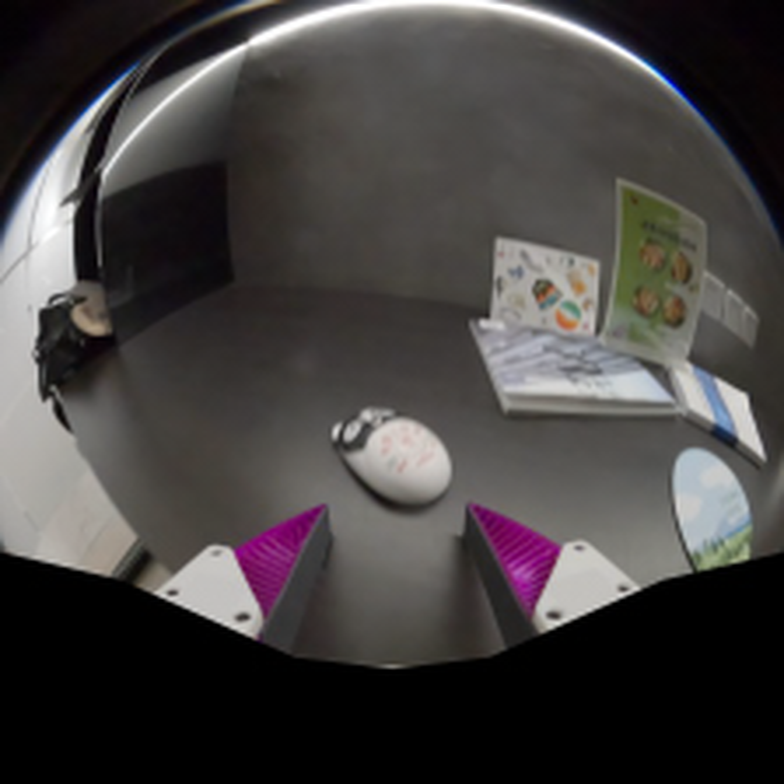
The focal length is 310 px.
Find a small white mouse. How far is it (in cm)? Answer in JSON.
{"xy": [397, 460], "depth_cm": 20.8}
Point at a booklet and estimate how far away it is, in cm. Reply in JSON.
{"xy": [635, 309], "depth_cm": 38.9}
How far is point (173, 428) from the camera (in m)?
0.266
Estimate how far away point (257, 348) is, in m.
0.422
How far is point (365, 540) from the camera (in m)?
0.186
